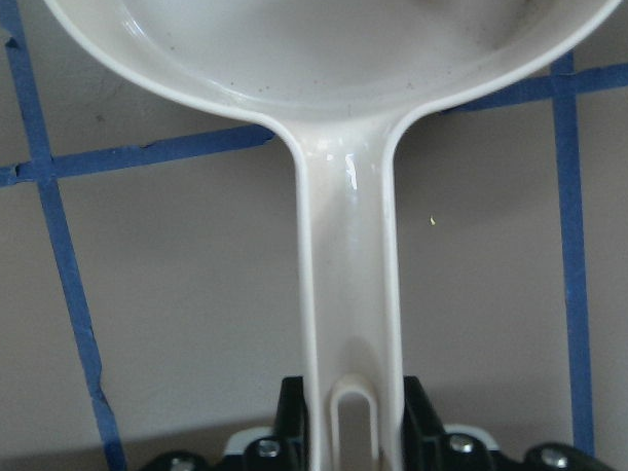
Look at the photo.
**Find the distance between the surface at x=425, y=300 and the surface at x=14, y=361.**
Looks like 8.1 inches.

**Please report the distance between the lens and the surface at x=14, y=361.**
It's roughly 9.4 inches from the lens.

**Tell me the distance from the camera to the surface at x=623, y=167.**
Roughly 8.3 inches from the viewpoint.

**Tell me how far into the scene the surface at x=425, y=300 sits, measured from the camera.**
Maybe 8.9 inches.

